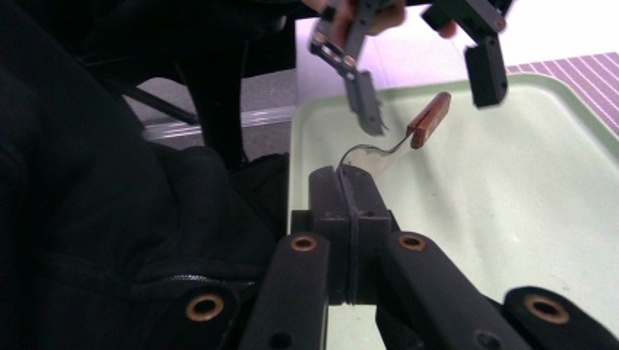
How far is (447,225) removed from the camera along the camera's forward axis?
0.767ft

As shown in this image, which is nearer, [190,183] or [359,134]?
[190,183]

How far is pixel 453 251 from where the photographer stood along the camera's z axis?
22.0cm

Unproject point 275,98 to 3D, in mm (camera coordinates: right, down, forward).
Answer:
(-144, -338, 1384)

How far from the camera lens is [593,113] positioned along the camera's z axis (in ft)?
0.89

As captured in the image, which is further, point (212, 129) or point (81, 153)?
point (212, 129)

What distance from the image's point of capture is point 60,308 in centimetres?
18.4

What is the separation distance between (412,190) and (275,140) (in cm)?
99.8

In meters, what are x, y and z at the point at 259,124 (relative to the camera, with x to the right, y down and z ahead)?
(-0.200, -0.208, 1.294)

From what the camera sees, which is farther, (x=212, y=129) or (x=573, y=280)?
(x=212, y=129)

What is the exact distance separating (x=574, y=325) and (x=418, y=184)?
21.6 cm

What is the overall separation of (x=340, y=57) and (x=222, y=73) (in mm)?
253

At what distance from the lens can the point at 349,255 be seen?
8.3 cm

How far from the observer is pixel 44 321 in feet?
0.58

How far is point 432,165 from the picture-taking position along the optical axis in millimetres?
272

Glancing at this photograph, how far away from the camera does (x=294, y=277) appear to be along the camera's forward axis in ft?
0.21

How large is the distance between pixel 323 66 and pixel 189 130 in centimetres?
106.5

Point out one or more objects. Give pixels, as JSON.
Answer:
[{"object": "handle", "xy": [428, 121]}]
